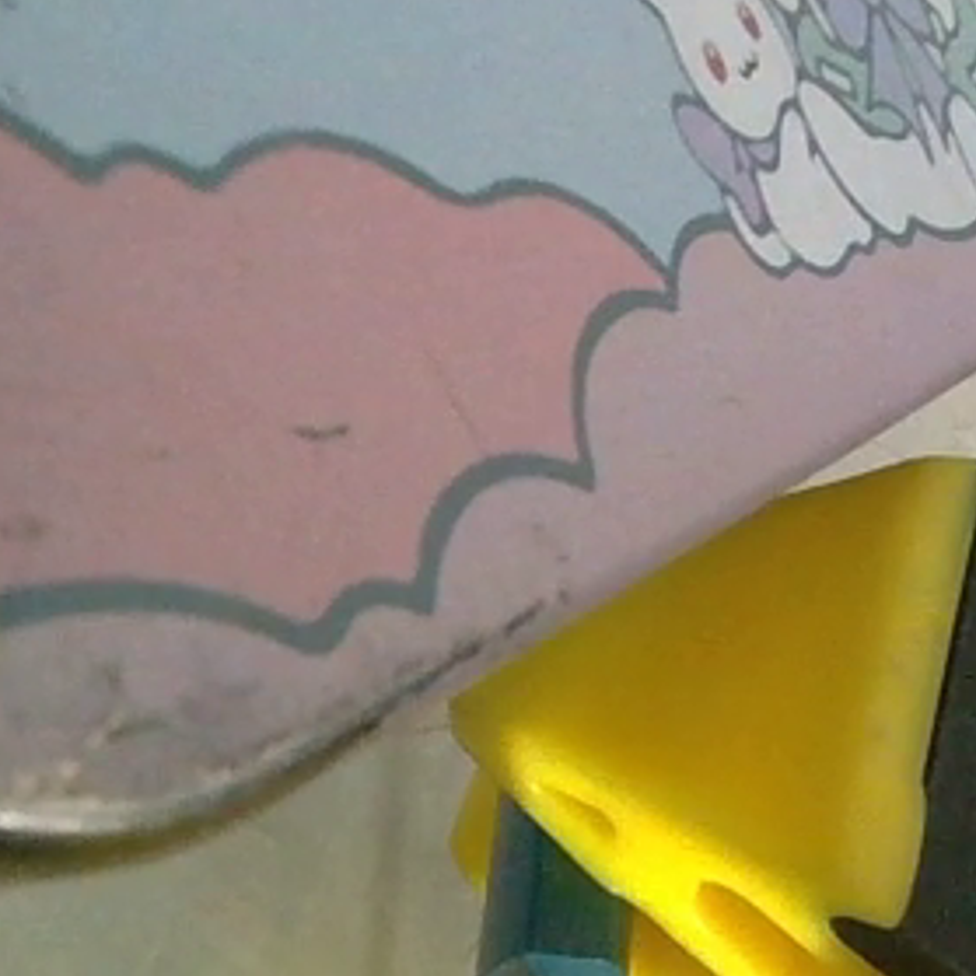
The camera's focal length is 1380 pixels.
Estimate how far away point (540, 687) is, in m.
0.100
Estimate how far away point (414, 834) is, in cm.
14.5
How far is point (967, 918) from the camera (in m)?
0.077
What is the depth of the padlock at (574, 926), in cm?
10.5
